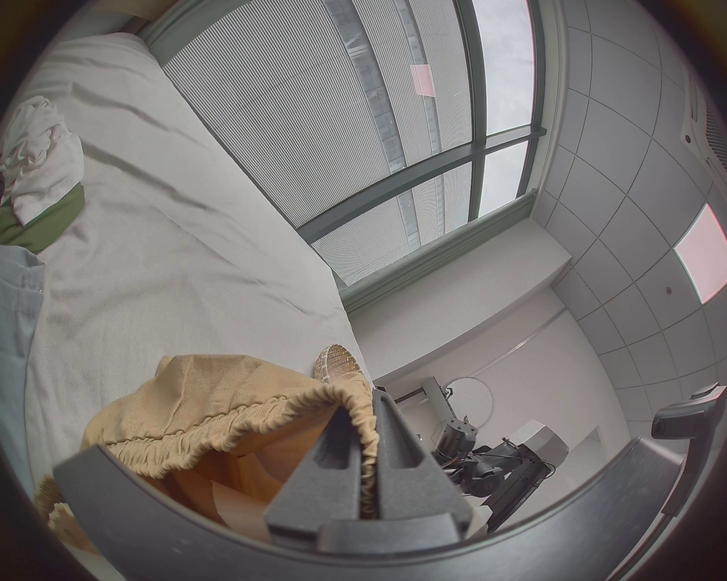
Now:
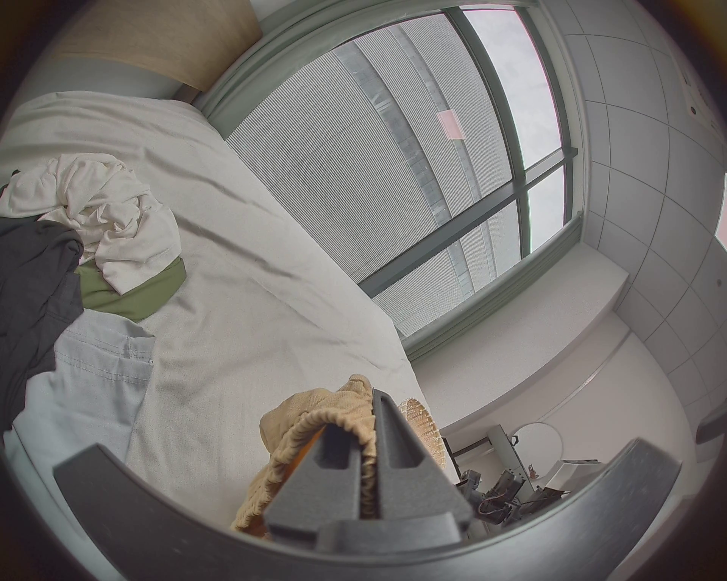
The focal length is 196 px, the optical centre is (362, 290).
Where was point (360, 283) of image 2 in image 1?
[300, 226]
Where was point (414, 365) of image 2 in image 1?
[351, 315]
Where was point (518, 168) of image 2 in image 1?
[480, 133]
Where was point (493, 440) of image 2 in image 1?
[428, 391]
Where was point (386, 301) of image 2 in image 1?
[326, 247]
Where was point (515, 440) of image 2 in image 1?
[449, 392]
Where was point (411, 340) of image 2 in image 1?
[351, 290]
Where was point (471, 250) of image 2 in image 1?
[419, 205]
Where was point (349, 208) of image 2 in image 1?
[290, 144]
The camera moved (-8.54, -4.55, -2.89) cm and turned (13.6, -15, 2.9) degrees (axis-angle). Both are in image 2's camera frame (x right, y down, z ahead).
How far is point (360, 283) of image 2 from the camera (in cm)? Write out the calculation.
In image 1: (300, 226)
Lens distortion: small
With the camera's turn undone = (300, 226) rotated by (-13.6, 15, -2.9) degrees = (353, 278)
Shift in x = 353 − 360 = -7 px, too small to triangulate
Depth by eye ≈ 158.2 cm
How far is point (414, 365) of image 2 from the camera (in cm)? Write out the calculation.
In image 1: (351, 315)
Lens distortion: small
With the camera's turn undone = (351, 315) rotated by (-13.6, 15, -2.9) degrees = (407, 365)
Shift in x = 407 − 414 = -7 px, too small to triangulate
Depth by eye ≈ 206.2 cm
